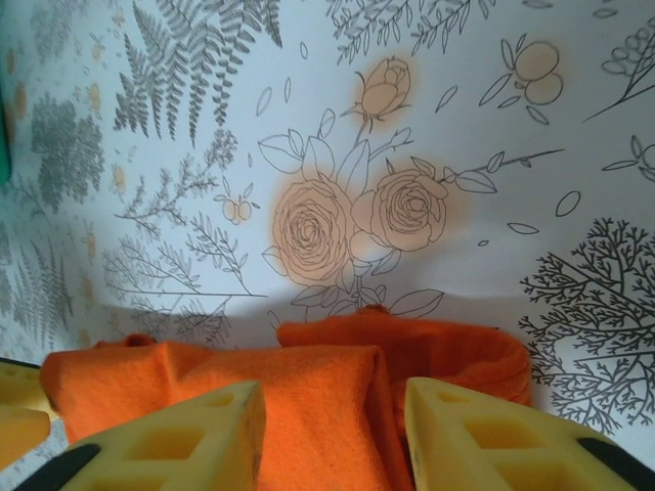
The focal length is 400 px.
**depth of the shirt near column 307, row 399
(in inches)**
About 4.7 inches.

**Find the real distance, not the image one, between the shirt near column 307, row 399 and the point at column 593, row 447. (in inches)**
3.1 inches

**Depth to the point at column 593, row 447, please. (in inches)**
2.4 inches.

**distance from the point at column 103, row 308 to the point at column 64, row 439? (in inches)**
Around 6.4 inches, point to point.

